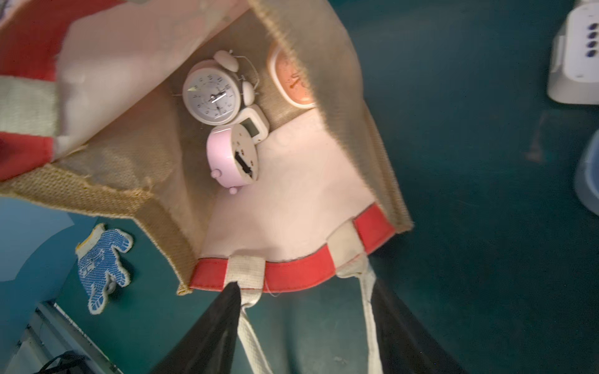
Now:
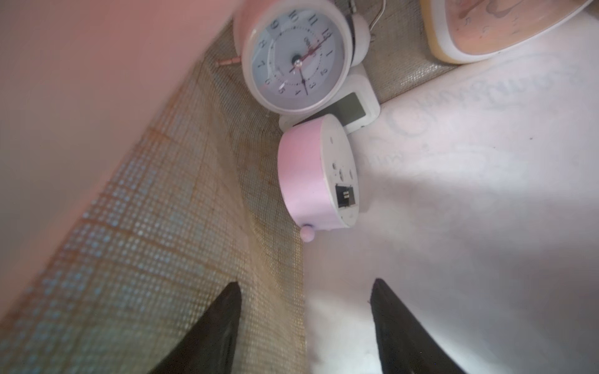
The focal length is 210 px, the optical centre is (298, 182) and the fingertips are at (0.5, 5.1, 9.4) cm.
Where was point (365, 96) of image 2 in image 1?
[256, 120]
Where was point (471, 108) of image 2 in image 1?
[308, 131]
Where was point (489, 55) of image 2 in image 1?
[311, 105]
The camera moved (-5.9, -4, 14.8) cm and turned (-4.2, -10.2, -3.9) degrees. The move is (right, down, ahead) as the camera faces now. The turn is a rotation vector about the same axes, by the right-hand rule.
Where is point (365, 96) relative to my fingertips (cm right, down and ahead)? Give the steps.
In image 1: (256, 120)
Lens distortion: small
Without the rotation = (256, 120) rotated by (4.2, 10.2, 3.9) degrees = (298, 103)
Parallax in x = 298 - 365 = -67 px
Pixels from centre = 298 - 298 = 0 px
Depth = (focal length · move right - pixels from centre · move ahead) / parallax = (210 · (-5.9) - 0 · 14.8) / (-67) = (-1239 - 0) / (-67) = -1239 / (-67) = 18.5 cm
Right of the camera ≈ 5.9 cm
Down from the camera ≈ -7.1 cm
Offset = (right, down, depth) - fingertips = (5.9, -7.1, 18.5) - (0.5, 5.1, 9.4) = (5.4, -12.2, 9.1) cm
Between the fingers? no
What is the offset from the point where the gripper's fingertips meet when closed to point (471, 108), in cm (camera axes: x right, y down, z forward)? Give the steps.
In image 1: (308, 131)
Lens distortion: small
Without the rotation = (308, 131) rotated by (4.2, 10.2, 3.9) degrees = (351, 115)
Parallax in x = 351 - 471 = -120 px
Pixels from centre = 351 - 298 = 53 px
Depth = (focal length · move right - pixels from centre · move ahead) / parallax = (210 · (-5.9) - 53 · 14.8) / (-120) = (-1239 - 784.4) / (-120) = -2023.4 / (-120) = 16.9 cm
Right of the camera ≈ 14.0 cm
Down from the camera ≈ -5.5 cm
Offset = (right, down, depth) - fingertips = (14.0, -5.5, 16.9) - (0.5, 5.1, 9.4) = (13.5, -10.6, 7.5) cm
Between the fingers? no
